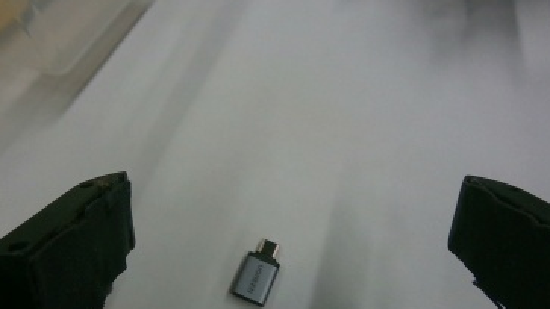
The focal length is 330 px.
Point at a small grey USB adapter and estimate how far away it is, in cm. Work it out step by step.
Position in the image: (258, 271)
Endpoints: (245, 301), (270, 241)
Span in pixels = √((270 − 245)² + (301 − 241)²) = 65 px
Real span ≈ 2.7 cm
Depth = focal length × real span / span in pixels = 330 × 2.7 / 65 = 13.7 cm
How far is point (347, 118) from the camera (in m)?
0.186
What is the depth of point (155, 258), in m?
0.139
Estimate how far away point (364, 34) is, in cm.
22.8
